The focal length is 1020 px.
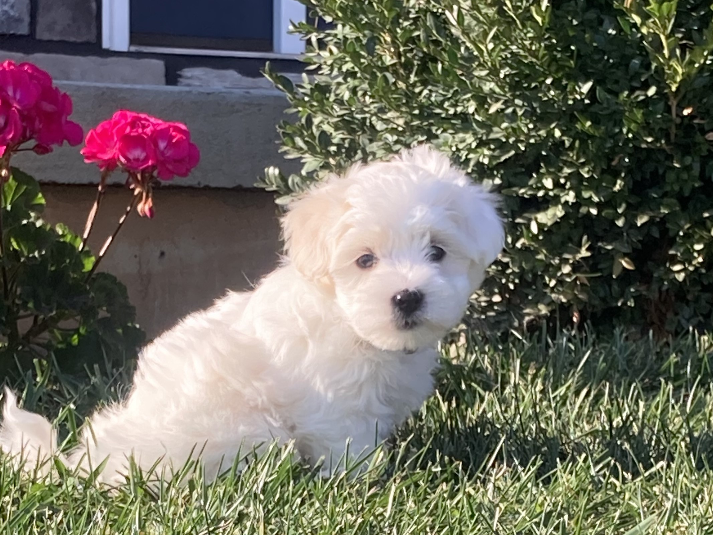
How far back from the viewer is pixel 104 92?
5.02 meters

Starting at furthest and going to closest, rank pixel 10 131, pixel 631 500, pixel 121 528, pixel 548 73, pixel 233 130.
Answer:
pixel 233 130
pixel 548 73
pixel 10 131
pixel 631 500
pixel 121 528

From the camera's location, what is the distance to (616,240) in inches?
180

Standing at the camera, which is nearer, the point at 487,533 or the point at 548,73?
the point at 487,533

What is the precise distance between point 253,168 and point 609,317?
1976 millimetres

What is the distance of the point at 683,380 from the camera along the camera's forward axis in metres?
4.10

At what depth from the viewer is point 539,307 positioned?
15.4 ft

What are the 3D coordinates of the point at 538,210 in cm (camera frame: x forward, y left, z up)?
(469, -82, 26)

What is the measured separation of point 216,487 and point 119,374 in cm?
147

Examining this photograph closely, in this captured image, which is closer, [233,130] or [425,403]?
[425,403]

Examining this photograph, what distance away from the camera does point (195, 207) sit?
211 inches

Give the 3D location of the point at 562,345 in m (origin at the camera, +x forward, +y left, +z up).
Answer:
(4.30, -0.85, -0.32)

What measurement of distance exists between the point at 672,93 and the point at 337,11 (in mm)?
1491

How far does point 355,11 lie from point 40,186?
1.76 meters

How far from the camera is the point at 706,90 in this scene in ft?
14.2

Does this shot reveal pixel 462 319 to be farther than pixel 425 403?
Yes

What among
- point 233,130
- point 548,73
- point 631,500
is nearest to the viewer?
point 631,500

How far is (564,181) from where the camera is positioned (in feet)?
14.7

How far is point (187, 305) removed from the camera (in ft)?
17.6

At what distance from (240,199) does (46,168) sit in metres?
1.06

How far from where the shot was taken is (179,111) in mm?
5258

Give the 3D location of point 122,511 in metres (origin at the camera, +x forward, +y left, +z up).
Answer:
(2.44, 0.57, -0.59)

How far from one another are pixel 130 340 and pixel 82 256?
0.38 m
